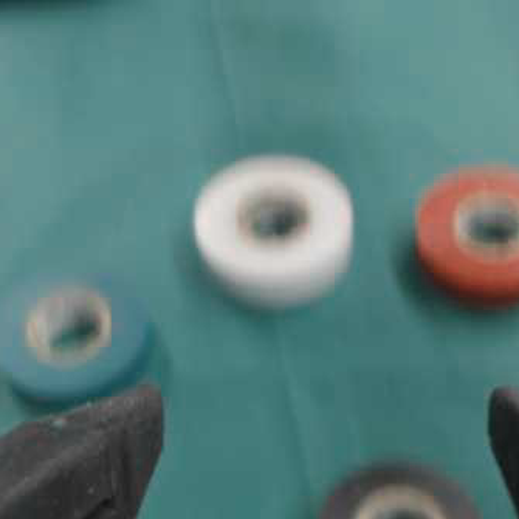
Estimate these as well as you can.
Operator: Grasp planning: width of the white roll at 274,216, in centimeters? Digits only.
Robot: 7.4
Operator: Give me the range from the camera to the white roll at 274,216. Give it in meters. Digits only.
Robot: 0.487
